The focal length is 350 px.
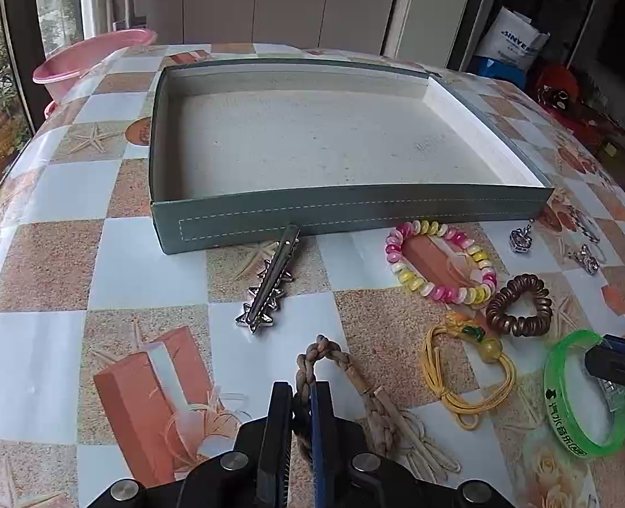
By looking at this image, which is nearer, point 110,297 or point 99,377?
point 99,377

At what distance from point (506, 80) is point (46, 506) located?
2.033 m

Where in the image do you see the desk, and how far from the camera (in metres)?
(28, 276), 0.149 metres

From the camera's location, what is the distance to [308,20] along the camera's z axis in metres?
1.281

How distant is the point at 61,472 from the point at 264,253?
5.92 inches

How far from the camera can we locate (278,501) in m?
0.059

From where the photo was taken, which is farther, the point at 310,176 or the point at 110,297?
the point at 310,176

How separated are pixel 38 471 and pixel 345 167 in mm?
256

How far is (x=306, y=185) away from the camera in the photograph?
0.753 ft

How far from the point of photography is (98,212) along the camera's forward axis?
190 millimetres

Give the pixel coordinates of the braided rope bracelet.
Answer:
[356, 386]

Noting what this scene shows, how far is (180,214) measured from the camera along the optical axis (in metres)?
0.161

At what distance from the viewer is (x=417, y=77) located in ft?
1.181

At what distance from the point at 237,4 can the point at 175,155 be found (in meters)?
1.352

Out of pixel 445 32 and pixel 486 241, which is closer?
pixel 486 241

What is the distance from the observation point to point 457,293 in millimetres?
183

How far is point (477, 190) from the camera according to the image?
0.692 ft

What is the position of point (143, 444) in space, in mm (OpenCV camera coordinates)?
(-68, 74, 114)

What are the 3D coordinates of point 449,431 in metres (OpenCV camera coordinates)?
(0.064, 0.079, 0.139)
